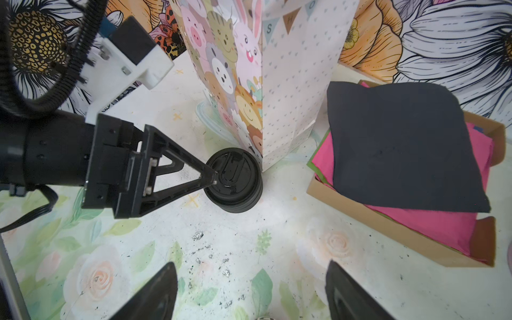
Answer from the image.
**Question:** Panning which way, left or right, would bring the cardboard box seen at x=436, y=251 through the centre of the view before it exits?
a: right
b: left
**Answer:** a

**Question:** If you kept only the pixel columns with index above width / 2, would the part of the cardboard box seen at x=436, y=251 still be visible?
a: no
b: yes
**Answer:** b

